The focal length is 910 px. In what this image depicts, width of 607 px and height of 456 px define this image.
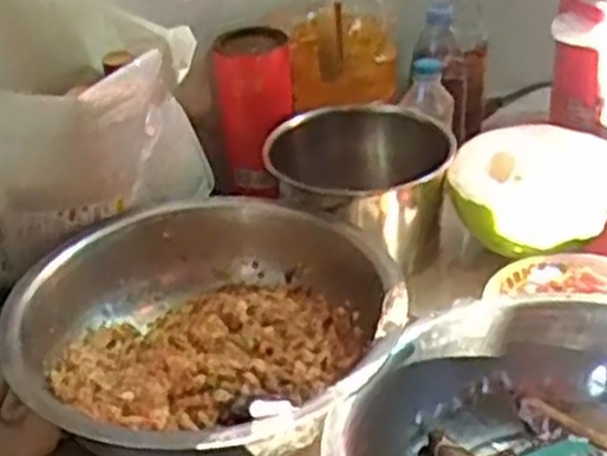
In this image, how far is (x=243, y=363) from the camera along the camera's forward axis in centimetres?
79.9

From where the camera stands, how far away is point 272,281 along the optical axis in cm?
94.3

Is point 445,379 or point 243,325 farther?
point 243,325

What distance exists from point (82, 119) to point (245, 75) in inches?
10.52

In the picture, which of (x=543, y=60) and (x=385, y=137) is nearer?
(x=385, y=137)

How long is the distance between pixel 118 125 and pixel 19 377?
26.0 cm

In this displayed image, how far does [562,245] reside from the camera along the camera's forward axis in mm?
899

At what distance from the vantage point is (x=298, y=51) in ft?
3.487

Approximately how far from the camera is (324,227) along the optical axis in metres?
0.903

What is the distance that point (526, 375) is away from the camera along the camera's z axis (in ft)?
2.541

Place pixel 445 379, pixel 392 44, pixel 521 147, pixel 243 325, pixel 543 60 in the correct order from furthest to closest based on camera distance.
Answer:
1. pixel 543 60
2. pixel 392 44
3. pixel 521 147
4. pixel 243 325
5. pixel 445 379

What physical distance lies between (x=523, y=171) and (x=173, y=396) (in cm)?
43.6

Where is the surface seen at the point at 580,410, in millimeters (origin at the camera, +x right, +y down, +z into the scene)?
(226, 149, 751)

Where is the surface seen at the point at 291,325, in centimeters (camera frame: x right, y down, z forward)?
(-1.2, 9.3, 86.2)

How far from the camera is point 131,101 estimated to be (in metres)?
0.863

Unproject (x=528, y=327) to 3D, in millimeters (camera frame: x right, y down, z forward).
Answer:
(188, 83, 768)

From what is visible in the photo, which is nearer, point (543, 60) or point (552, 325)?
point (552, 325)

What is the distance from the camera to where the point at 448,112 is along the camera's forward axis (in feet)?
3.592

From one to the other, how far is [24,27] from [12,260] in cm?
23.9

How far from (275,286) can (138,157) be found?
192mm

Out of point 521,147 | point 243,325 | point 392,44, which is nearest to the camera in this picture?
point 243,325

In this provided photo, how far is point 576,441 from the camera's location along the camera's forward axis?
683 mm

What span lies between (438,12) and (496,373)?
0.518 meters
